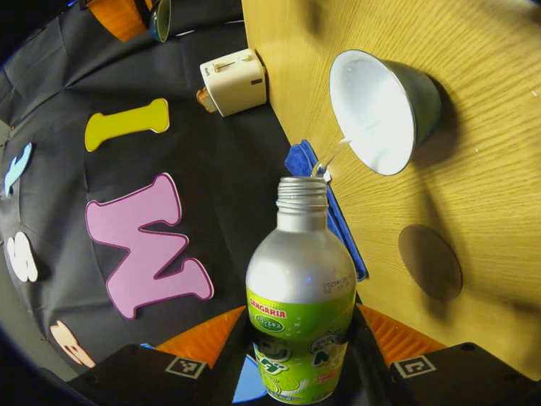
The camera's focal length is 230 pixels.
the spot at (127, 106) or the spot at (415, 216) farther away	The spot at (127, 106)
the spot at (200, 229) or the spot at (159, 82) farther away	The spot at (159, 82)
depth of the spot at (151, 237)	50.9cm
